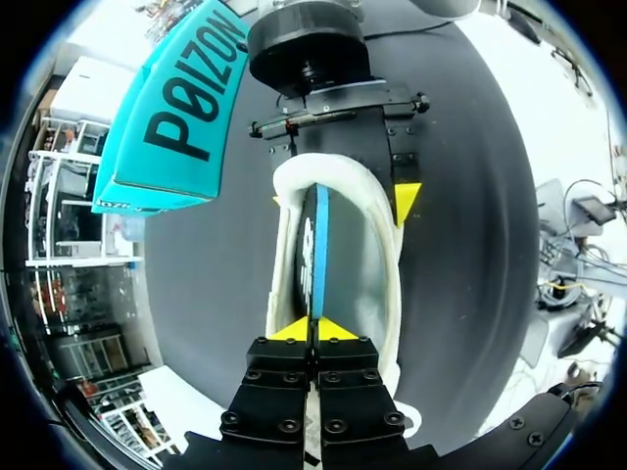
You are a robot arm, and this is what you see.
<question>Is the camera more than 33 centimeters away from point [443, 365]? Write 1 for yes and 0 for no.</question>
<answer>0</answer>
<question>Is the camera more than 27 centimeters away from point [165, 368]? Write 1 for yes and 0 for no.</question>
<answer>1</answer>
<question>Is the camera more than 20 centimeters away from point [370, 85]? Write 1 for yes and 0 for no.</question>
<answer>0</answer>
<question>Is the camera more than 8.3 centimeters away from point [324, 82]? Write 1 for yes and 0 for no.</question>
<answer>1</answer>
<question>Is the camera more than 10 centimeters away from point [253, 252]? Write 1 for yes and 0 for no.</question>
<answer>1</answer>
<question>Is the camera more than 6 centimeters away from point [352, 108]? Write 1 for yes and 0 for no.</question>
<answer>1</answer>
